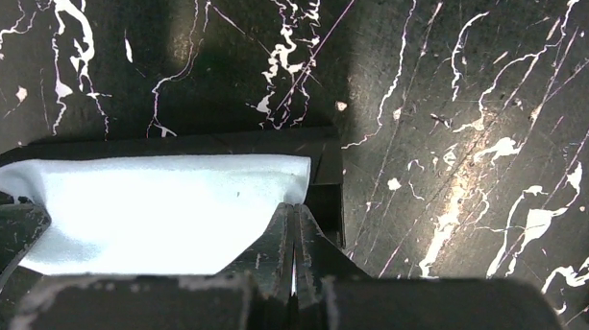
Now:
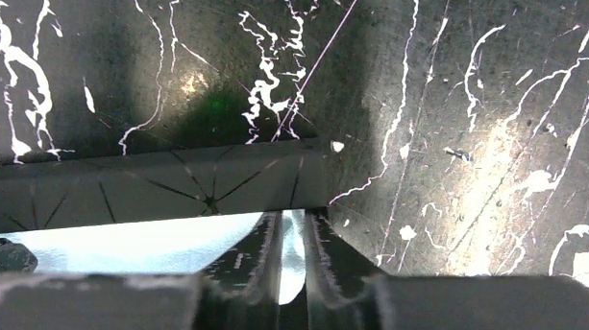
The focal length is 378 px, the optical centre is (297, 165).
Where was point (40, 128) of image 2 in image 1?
[82, 73]
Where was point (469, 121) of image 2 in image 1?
[452, 92]
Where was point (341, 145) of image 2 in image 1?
[344, 105]
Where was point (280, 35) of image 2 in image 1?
[300, 6]
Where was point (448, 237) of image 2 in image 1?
[427, 190]
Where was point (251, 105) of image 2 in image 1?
[270, 65]
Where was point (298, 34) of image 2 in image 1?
[315, 6]
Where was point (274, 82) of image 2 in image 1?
[292, 46]
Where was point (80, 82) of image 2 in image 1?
[121, 35]
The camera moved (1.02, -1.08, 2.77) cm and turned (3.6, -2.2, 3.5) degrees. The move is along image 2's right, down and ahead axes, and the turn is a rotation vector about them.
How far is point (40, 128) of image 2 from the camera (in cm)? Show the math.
Same point in image 1: (82, 73)
Lens distortion: small
Corrected for the turn = (82, 73) rotated by (-3.6, 2.2, -3.5) degrees = (99, 112)
Parallax in x = 99 - 40 = 59 px
Pixels from centre = 99 - 297 = -198 px
Depth = (focal length * move right - pixels from centre * move ahead) / parallax = (378 * 1.02 - (-198) * 2.77) / 59 = (385.56 - (-548.46)) / 59 = 934.02 / 59 = 15.8 cm
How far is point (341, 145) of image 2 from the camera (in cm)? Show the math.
Same point in image 1: (344, 105)
Lens distortion: small
Corrected for the turn = (344, 105) rotated by (-3.6, 2.2, -3.5) degrees = (355, 126)
Parallax in y = 126 - 145 = -19 px
Pixels from centre = 126 - 165 = -39 px
Depth = (focal length * move down - pixels from centre * move ahead) / parallax = (378 * (-1.08) - (-39) * 2.77) / (-19) = (-408.24 - (-108.03)) / (-19) = -300.21 / (-19) = 15.8 cm
